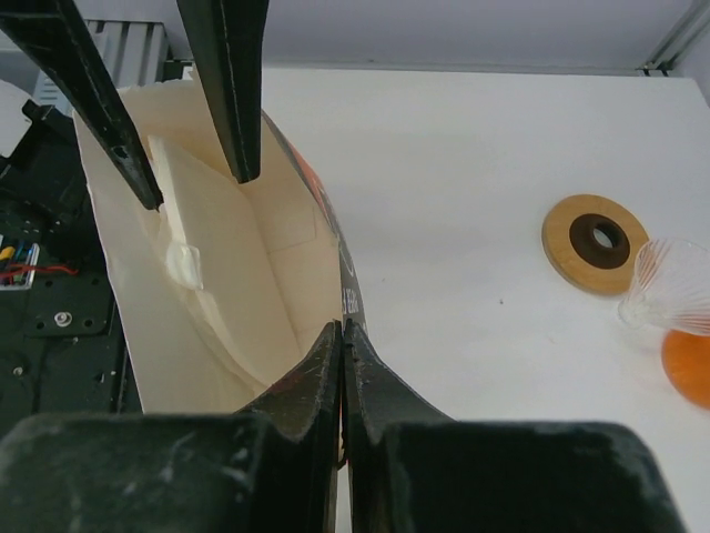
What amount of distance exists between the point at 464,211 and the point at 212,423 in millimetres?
476

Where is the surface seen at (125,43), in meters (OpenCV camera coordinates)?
(-0.282, -0.279, 0.529)

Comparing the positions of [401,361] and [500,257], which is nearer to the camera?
[401,361]

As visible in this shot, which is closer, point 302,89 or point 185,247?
point 185,247

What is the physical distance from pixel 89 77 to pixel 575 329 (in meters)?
0.463

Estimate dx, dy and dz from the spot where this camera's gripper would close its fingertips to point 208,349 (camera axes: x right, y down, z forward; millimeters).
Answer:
(-50, 9, 11)

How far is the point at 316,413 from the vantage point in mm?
73

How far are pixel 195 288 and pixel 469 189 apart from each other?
1.326 feet

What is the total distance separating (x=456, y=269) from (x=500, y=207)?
0.327 feet

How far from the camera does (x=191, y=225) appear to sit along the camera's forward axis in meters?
0.155

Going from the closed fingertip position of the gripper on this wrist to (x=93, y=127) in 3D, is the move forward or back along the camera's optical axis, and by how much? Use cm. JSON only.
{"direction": "back", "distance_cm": 6.3}

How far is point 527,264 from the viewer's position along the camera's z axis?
0.465 m

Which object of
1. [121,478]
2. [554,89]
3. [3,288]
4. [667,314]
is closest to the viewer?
[121,478]

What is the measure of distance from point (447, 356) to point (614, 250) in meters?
0.221

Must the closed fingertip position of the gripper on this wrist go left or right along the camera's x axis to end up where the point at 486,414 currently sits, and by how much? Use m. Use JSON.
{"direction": "right", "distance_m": 0.124}

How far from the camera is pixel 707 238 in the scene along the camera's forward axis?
0.504m

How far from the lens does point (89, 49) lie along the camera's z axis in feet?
0.253

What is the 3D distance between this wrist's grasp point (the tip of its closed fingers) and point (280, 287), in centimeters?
3.8

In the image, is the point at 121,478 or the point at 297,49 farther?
the point at 297,49

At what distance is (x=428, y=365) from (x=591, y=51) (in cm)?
55.8

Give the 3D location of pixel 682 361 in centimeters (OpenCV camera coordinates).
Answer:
(31.6, 8.8, 41.5)

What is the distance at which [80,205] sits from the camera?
12.84 inches

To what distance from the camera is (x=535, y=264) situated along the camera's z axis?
466mm

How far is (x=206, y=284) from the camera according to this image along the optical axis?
15.5cm

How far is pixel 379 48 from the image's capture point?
61.2 cm

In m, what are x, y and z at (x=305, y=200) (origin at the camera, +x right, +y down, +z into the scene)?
(-0.017, -0.024, 0.153)

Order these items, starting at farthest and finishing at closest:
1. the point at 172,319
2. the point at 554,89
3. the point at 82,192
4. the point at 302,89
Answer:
the point at 554,89 > the point at 302,89 > the point at 82,192 > the point at 172,319
